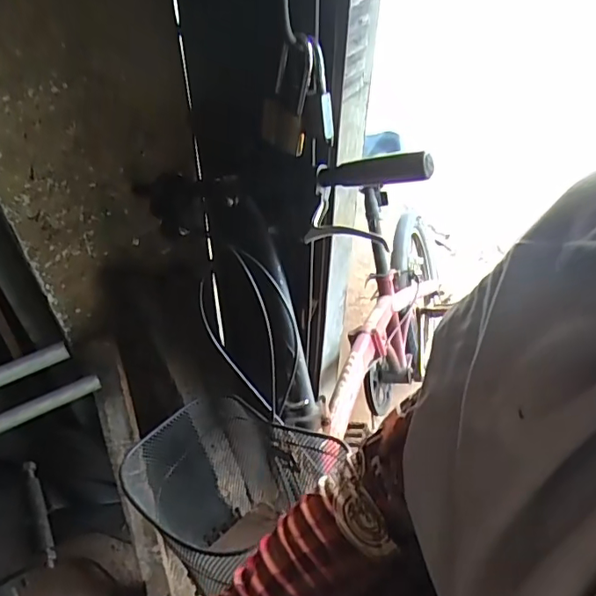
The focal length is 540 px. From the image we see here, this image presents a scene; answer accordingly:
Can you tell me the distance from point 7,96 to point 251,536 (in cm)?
74.3

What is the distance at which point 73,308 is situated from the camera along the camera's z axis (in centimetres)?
94.7

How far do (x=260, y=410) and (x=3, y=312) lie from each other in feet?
1.632

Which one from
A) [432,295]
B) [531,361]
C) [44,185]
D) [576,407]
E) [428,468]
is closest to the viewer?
[576,407]

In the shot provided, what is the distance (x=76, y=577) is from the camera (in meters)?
1.196

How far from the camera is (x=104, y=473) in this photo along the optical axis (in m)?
1.180

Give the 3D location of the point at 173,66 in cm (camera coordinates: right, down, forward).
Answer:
(-18.3, -34.1, 78.7)

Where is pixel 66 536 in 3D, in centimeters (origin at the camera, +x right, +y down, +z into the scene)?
(-53.2, 54.8, 122.9)

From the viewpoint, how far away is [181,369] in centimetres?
99.6

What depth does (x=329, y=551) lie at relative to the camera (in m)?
0.316

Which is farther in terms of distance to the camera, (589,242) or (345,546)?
(345,546)

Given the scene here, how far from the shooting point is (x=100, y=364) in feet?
3.291

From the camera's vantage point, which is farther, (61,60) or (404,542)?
(61,60)

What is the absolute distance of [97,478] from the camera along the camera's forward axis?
1.177 meters

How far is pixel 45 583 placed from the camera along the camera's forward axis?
45.57 inches

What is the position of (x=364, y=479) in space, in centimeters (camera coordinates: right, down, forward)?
(4.2, 11.4, 33.6)

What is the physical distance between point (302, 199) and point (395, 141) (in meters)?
0.738

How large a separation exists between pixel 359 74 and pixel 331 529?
502 millimetres

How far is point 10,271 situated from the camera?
0.887 metres

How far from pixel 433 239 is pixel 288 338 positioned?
1.559 m

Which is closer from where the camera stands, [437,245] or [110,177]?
[110,177]

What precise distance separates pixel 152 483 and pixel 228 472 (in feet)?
0.513

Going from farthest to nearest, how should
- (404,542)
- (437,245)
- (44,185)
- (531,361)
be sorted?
(437,245) → (44,185) → (404,542) → (531,361)
